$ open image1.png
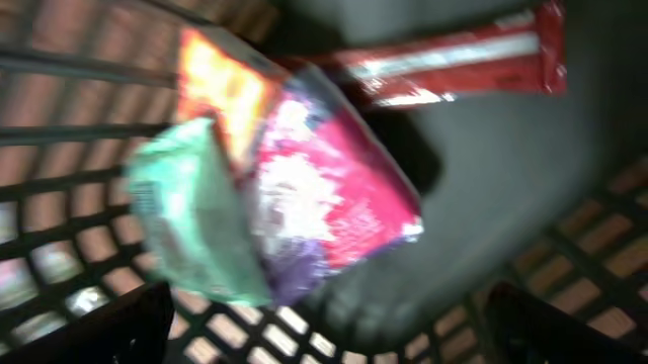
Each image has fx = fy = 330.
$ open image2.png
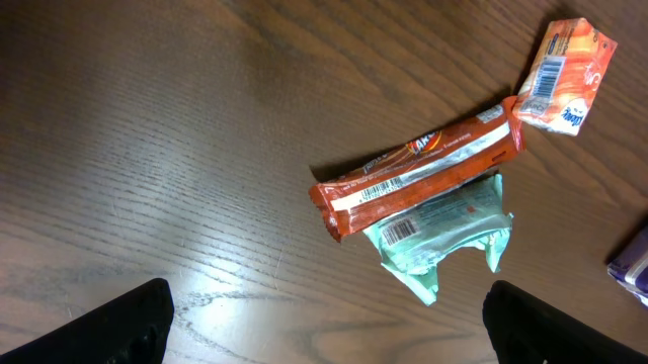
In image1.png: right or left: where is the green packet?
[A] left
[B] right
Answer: A
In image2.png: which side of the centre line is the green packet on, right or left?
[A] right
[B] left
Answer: A
